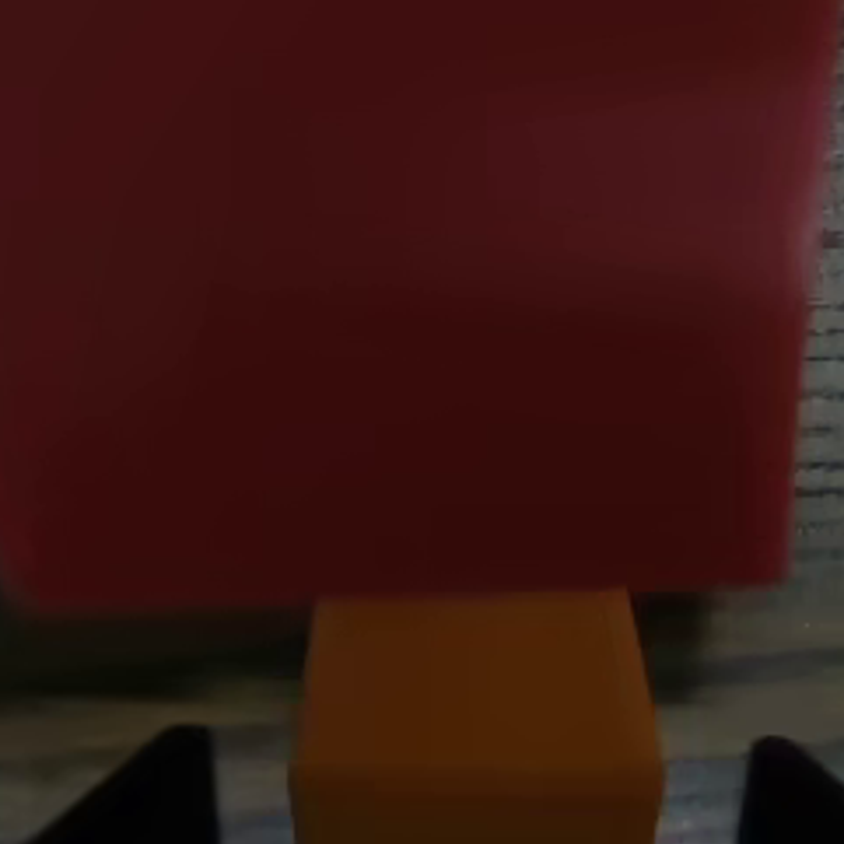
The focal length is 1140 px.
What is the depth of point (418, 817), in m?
0.08
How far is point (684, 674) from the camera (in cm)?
10.5
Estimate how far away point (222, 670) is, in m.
0.10
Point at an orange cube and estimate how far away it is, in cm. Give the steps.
Pixel: (474, 761)
Edge pixels: (292, 793), (660, 793)
Apparent span = 660 - 292 = 368 px
True span ~ 2.5 cm
Depth = focal length * true span / apparent span = 1140 * 2.5 / 368 = 7.7 cm
